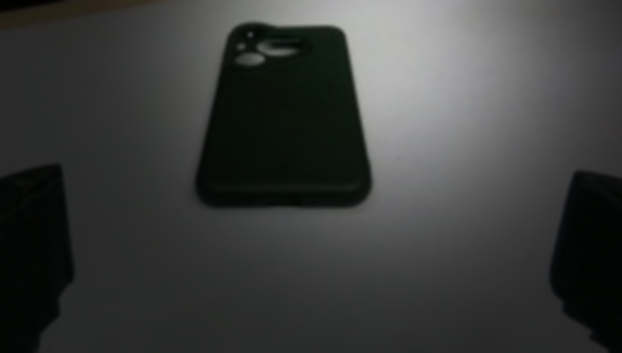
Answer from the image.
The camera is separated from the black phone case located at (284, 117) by 10.0 in.
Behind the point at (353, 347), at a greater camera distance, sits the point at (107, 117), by 4.0 in.
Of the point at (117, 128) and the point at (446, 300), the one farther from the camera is the point at (117, 128).
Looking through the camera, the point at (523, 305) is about 7.3 in away.
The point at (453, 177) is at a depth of 9.3 in.
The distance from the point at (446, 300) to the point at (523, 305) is 1.0 in.
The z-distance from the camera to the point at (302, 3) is 15.3 in.
